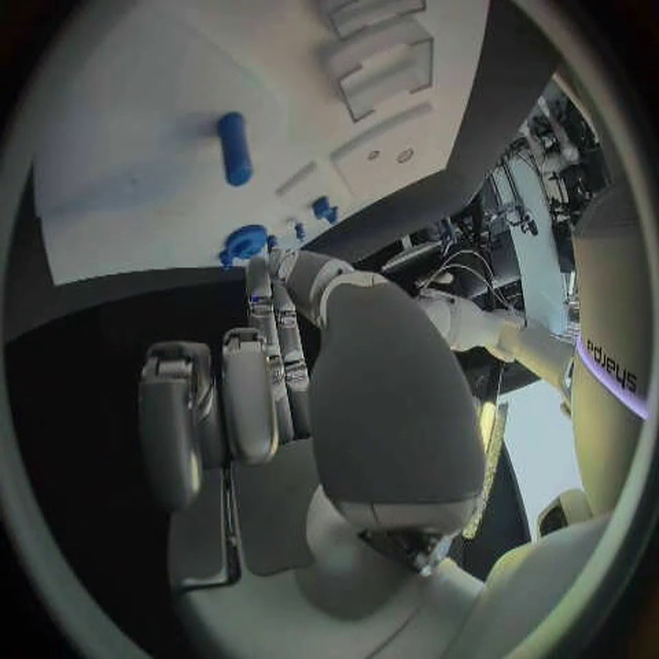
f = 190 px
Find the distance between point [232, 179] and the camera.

About 8.1 cm.

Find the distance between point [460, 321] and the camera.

About 39.0 cm.

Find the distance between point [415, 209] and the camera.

About 39.3 cm.

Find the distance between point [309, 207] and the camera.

About 23.6 cm.

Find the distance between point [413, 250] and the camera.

About 150.8 cm.

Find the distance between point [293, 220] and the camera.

About 25.3 cm.

